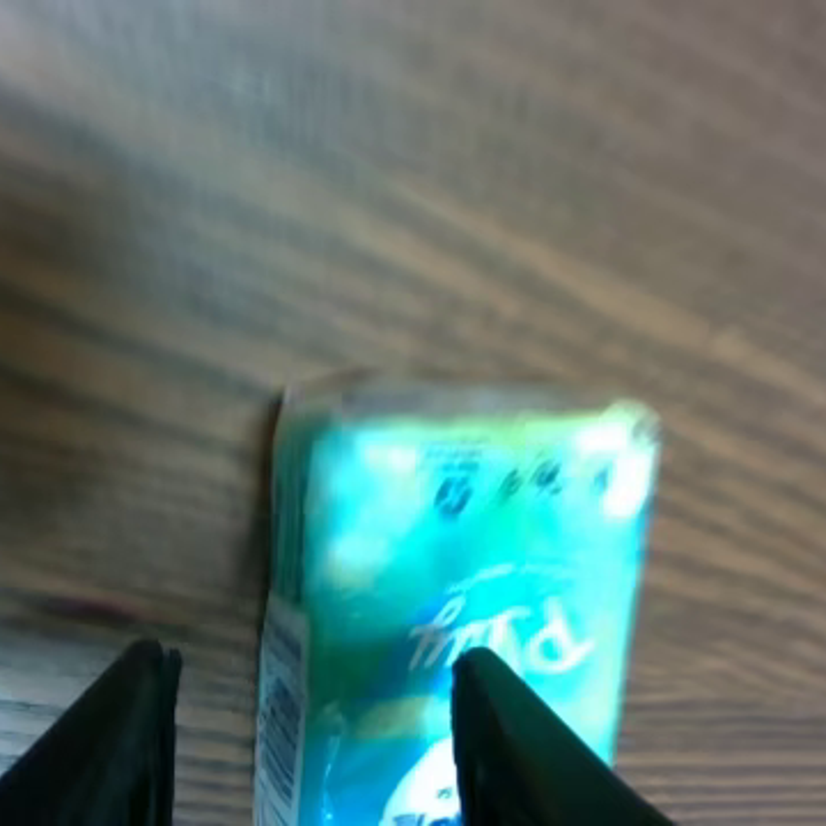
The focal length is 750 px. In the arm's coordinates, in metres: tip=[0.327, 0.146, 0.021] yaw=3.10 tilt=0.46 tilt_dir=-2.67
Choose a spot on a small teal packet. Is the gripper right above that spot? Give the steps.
Small teal packet: pixel (462, 492)
Spot straight below the gripper: (334, 682)
Error right in the picture: about 0.016 m
Error up in the picture: about 0.025 m
Picture right, in the arm's axes = (cos(yaw), sin(yaw)) = (cos(3.10), sin(3.10)) = (-0.999, 0.042)
Picture up, in the arm's axes = (-sin(yaw), cos(yaw)) = (-0.042, -0.999)
Move = error right * picture right + error up * picture up = 0.016 * (-0.999, 0.042) + 0.025 * (-0.042, -0.999) = (-0.017, -0.024) m
New position = tip + move = (0.327, 0.146) + (-0.017, -0.024) = (0.310, 0.122) m
Distance to move = sqrt((-0.017)^2 + (-0.024)^2) = 0.029 m
Lined up (within 0.02 m)? 0.029 >= 0.02, so no
